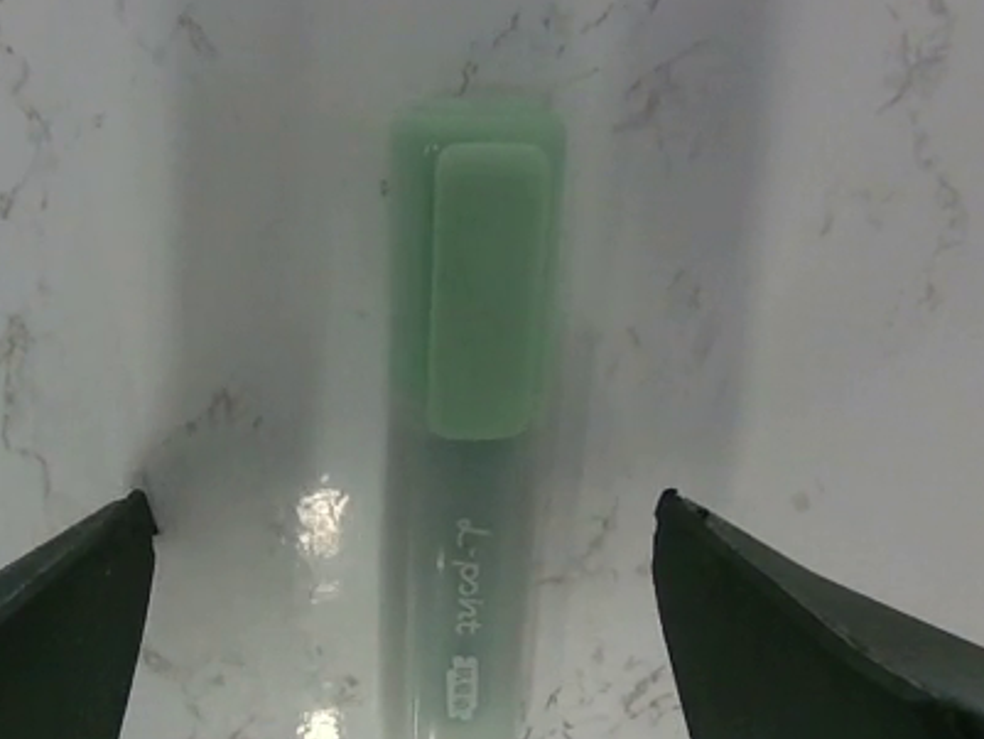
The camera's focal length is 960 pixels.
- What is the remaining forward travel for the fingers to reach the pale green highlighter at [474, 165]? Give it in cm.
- Roughly 2.0cm ahead of the tips.
